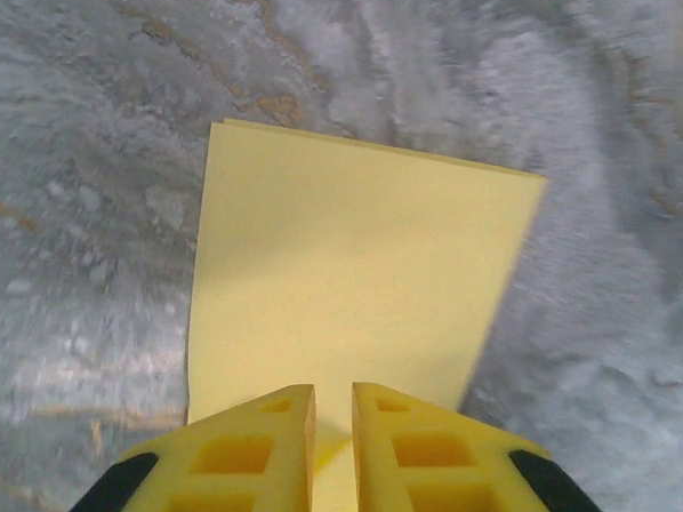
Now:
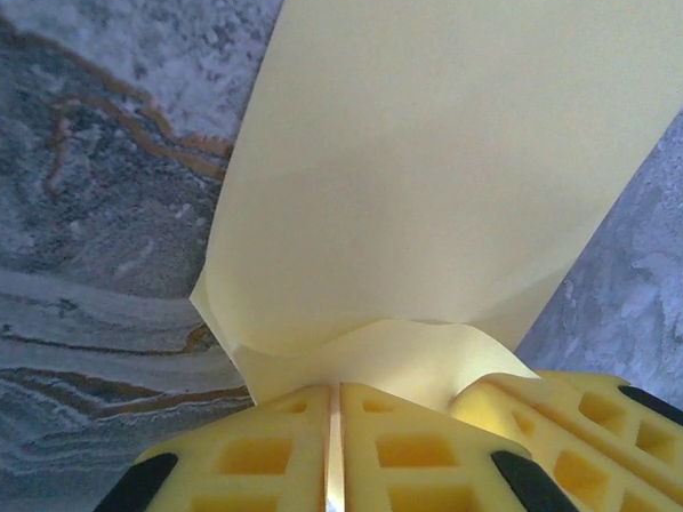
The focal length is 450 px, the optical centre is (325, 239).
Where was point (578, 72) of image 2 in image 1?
[399, 293]
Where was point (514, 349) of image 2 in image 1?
hidden
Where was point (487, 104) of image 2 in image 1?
[331, 338]
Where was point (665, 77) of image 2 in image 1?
[489, 258]
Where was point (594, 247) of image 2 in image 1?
[490, 364]
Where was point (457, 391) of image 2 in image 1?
hidden
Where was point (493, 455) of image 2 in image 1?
on the gripper
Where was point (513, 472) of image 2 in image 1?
on the gripper
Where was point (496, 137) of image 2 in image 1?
[348, 349]
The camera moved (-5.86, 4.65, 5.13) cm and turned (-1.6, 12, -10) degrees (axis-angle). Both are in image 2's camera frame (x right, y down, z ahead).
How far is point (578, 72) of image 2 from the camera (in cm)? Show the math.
In image 1: (399, 293)
Lens distortion: small
With the camera's turn undone = (399, 293) rotated by (1.6, -12, 10) degrees = (295, 284)
Disparity in x = 295 - 578 = -283 px
Pixels from centre = 295 - 325 = -30 px
Depth = (focal length × move right - pixels from centre × move ahead) / disparity = (450 × (-5.86) - (-30) × 5.13) / (-283) = (-2637 - (-153.9)) / (-283) = -2483.1 / (-283) = 8.8 cm
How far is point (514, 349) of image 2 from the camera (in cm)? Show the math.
In image 1: hidden, so can't triangulate
Depth by eye ≈ 12.6 cm
